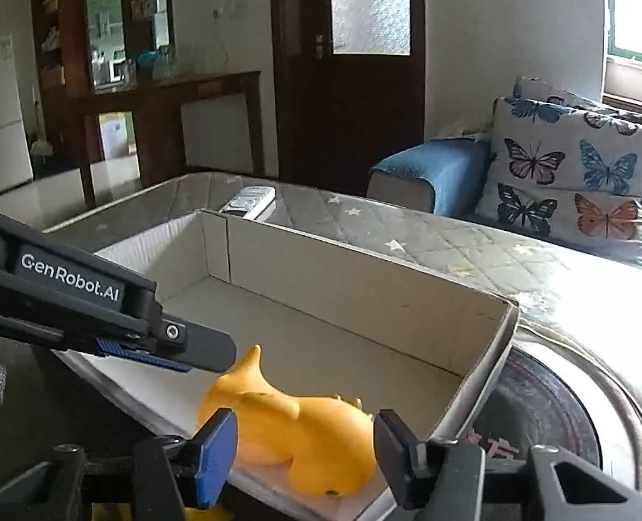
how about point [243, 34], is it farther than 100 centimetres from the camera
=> yes
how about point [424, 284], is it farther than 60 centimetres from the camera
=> no
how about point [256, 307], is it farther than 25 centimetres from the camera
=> yes
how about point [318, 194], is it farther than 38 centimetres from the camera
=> yes
